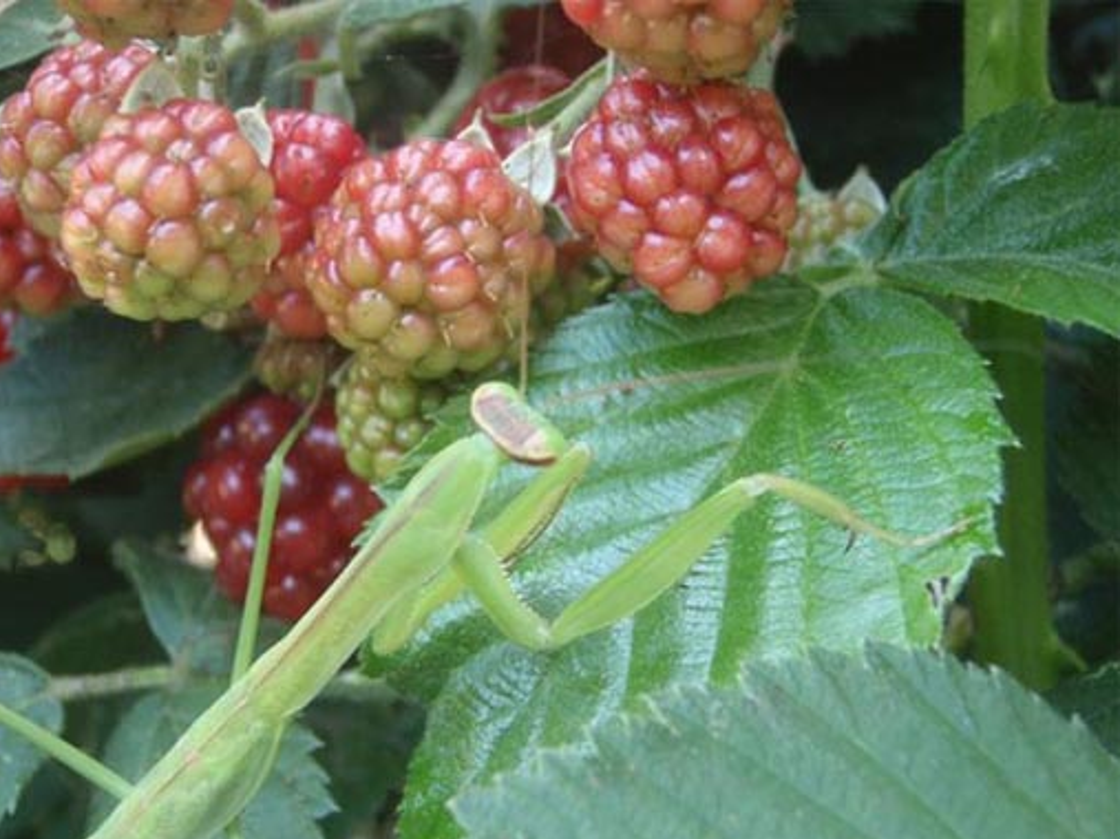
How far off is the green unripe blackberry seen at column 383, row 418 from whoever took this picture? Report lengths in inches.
9.8 in
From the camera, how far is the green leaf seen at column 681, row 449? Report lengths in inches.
9.6 in
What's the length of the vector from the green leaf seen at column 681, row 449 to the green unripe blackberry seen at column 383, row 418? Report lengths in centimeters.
2.8 cm
